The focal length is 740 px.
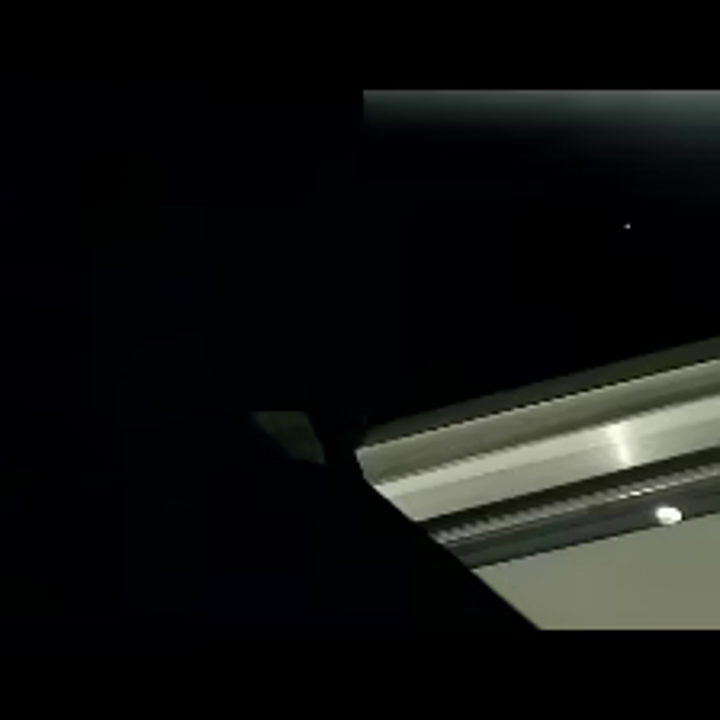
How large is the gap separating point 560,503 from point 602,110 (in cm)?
18.8

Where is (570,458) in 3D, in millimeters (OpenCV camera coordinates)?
(129, 29, 370)

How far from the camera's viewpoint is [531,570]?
386 mm

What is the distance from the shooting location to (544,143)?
1.093ft

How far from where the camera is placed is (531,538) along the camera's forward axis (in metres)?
0.382

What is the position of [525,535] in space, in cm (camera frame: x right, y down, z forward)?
(11.0, 7.0, 38.2)

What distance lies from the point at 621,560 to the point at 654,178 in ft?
0.623

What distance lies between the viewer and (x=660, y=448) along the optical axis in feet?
1.207

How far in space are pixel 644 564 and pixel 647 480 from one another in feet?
0.147

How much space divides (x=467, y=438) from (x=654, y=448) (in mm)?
93

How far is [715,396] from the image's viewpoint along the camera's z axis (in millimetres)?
359

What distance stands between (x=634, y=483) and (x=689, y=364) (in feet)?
0.212

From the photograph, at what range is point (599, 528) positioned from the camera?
14.96 inches

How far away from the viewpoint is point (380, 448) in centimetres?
37.1

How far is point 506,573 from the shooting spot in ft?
1.268

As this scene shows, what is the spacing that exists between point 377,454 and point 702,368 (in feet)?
0.532

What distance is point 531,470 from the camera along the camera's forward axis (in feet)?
1.222

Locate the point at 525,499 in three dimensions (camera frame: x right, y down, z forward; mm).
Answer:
(109, 51, 378)
